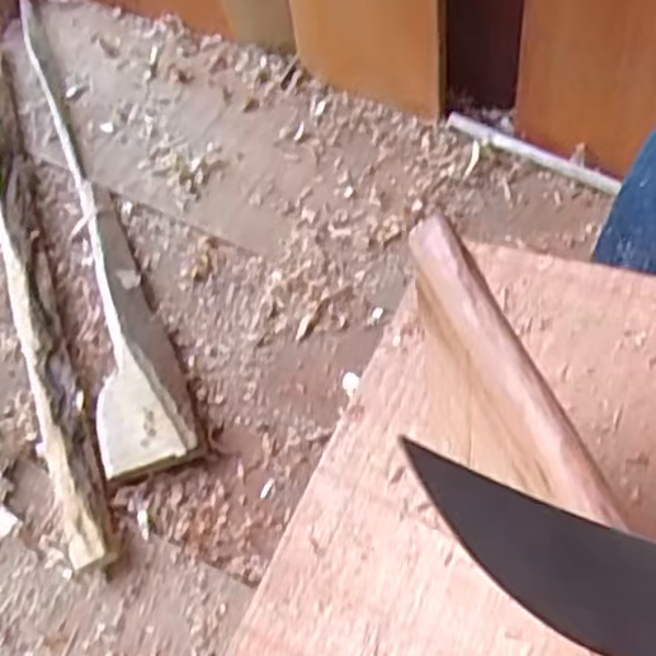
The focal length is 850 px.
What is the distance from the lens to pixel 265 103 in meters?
0.63

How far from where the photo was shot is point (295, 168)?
0.59m

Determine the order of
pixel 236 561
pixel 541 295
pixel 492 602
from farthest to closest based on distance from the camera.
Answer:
pixel 236 561, pixel 541 295, pixel 492 602

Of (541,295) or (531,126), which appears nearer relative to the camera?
(541,295)

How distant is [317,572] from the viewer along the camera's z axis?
0.998 ft

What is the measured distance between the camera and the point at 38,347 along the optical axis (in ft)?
1.75

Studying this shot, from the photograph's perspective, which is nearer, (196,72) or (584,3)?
(584,3)

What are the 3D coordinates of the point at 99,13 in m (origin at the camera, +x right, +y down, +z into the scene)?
(-0.183, -0.253, 0.708)

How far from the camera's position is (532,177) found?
0.56 meters

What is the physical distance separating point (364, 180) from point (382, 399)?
0.28m

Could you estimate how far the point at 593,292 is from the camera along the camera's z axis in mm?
322

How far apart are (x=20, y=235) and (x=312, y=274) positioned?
193mm

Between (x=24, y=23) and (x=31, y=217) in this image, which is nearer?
(x=31, y=217)

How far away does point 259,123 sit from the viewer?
623mm

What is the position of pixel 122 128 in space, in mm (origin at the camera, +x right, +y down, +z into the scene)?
(-149, -145, 637)

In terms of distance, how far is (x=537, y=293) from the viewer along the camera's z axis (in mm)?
331

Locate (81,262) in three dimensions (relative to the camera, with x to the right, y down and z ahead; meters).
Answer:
(-0.164, -0.044, 0.585)

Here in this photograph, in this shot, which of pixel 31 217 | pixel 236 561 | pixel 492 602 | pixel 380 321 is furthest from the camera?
pixel 31 217

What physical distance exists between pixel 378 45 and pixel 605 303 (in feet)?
1.05

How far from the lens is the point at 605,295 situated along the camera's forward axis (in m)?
0.32

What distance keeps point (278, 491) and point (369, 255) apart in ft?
0.54

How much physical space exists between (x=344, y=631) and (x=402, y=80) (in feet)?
1.33
